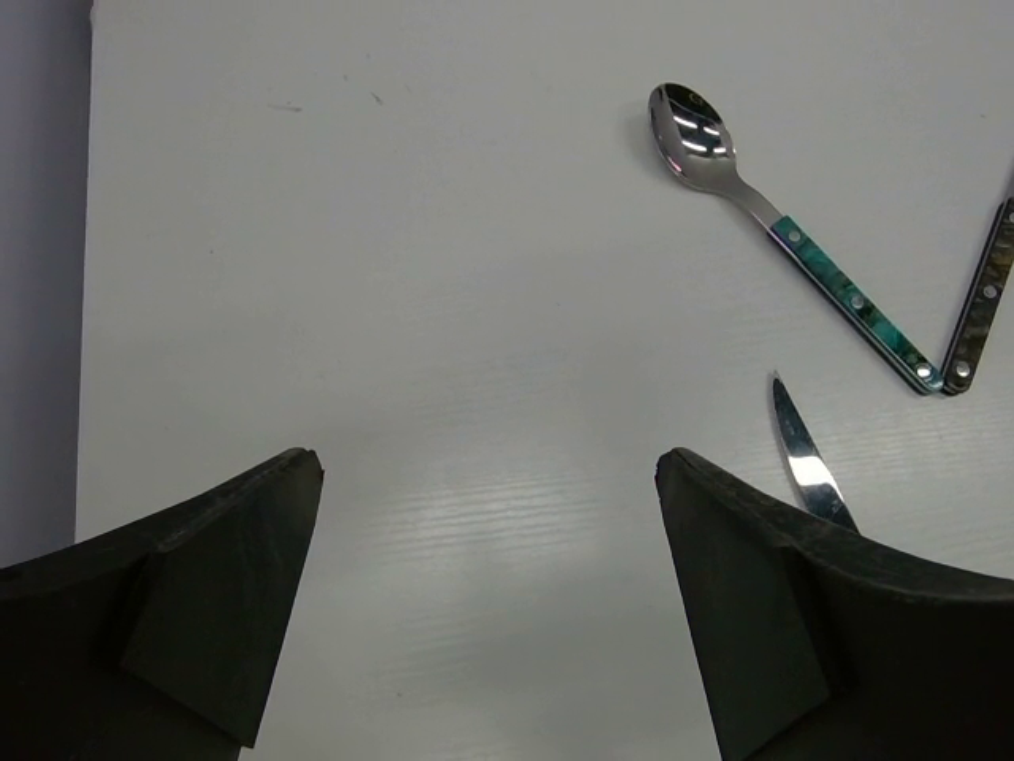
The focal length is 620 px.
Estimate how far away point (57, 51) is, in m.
0.405
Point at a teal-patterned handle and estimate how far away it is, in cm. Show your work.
Position in the image: (835, 284)
Opposite edges: (774, 223), (937, 390)
Size in pixels = sqrt((937 - 774)**2 + (390 - 223)**2) = 233 px
Real size ~ 11.4 cm
Depth = focal length * real size / size in pixels = 620 * 11.4 / 233 = 30.3 cm
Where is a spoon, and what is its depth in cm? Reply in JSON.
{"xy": [688, 127], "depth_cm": 32.8}
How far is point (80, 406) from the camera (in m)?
0.336
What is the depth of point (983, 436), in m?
0.297
